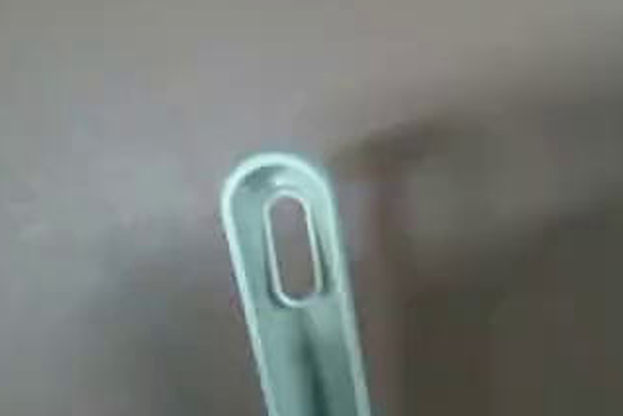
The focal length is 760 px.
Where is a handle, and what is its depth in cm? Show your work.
Location: (306, 346)
Edge pixels: (253, 350), (355, 328)
Size in the image = √((355 - 253)² + (350 - 328)²) = 104 px
Real size ≈ 3.0 cm
Distance = focal length × real size / size in the image = 760 × 3.0 / 104 = 21.9 cm
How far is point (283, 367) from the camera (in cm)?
22.5
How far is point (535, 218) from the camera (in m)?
0.299
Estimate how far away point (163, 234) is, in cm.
29.4
